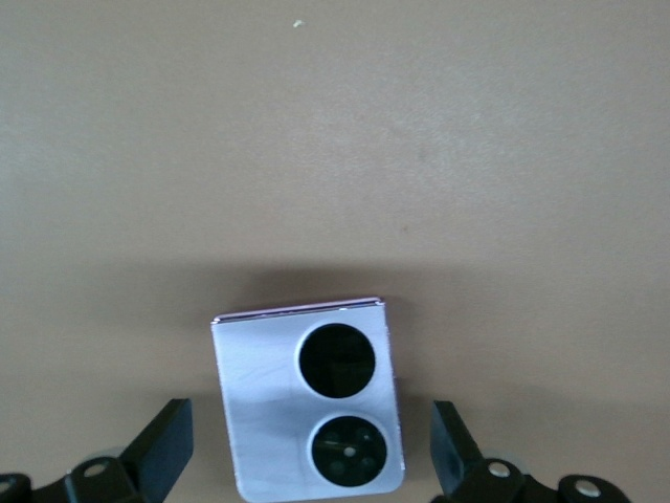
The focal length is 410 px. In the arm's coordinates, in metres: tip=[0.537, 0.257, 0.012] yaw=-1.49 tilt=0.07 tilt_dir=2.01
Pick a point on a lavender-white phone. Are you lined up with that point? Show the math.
Lavender-white phone: pixel (309, 403)
Spot straight below the gripper: (314, 402)
Error right in the picture ≈ -0.002 m
Error up in the picture ≈ -0.001 m
Picture right, in the arm's axes = (cos(yaw), sin(yaw)) = (cos(-1.49), sin(-1.49)) = (0.081, -0.997)
Picture up, in the arm's axes = (-sin(yaw), cos(yaw)) = (0.997, 0.081)
Move = error right × picture right + error up × picture up = -0.002 × (0.081, -0.997) + (-0.001) × (0.997, 0.081) = (-0.001, 0.002) m
Goal = tip + move = (0.537, 0.257) + (-0.001, 0.002) = (0.536, 0.259) m
Distance to move = √((-0.001)² + 0.002²) = 0.002 m
Lined up (within 0.02 m)? 0.002 < 0.02, so yes
